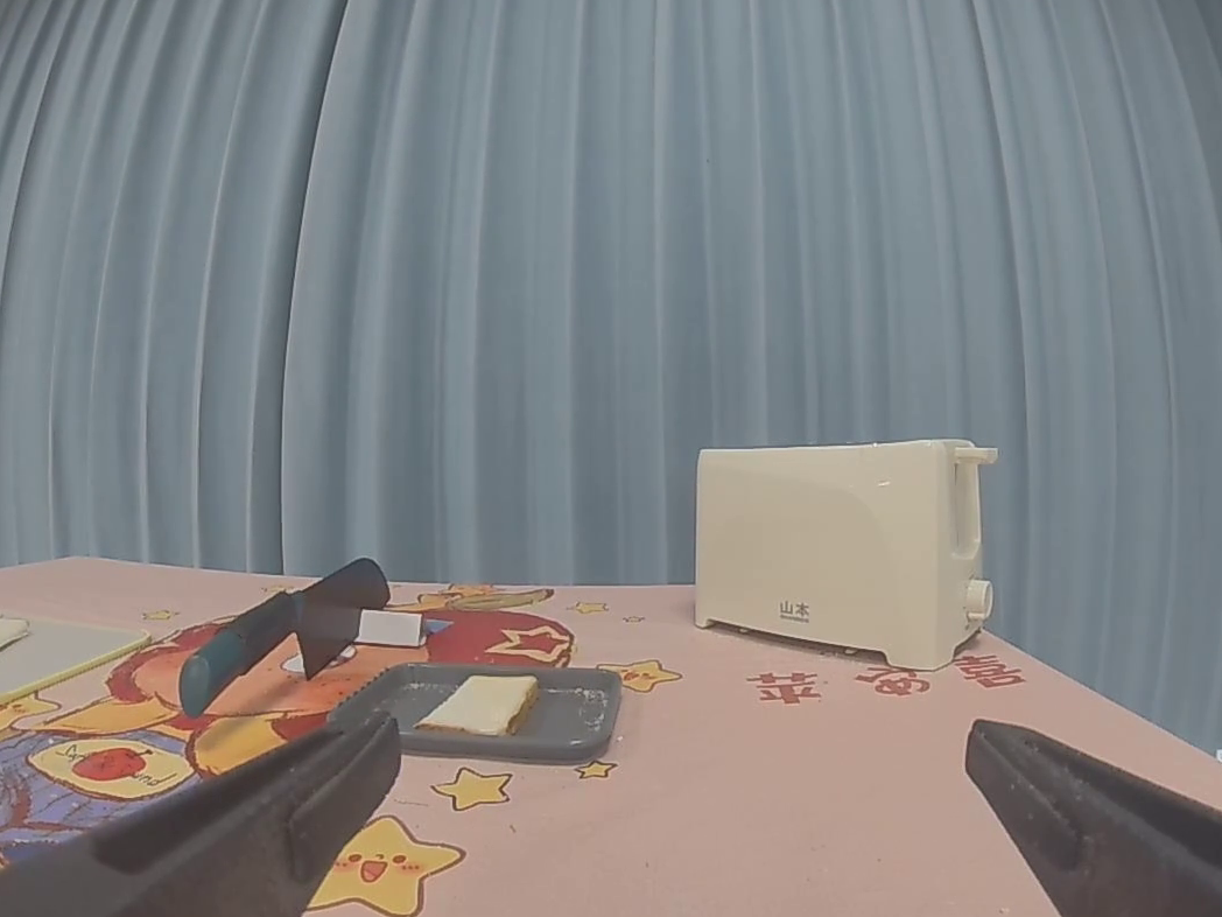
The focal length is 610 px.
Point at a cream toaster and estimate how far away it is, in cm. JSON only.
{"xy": [855, 544], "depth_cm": 42.6}
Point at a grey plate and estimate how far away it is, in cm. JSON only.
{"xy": [575, 712], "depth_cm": 33.8}
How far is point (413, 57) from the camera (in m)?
1.220
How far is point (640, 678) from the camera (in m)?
0.401
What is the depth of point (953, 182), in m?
1.251
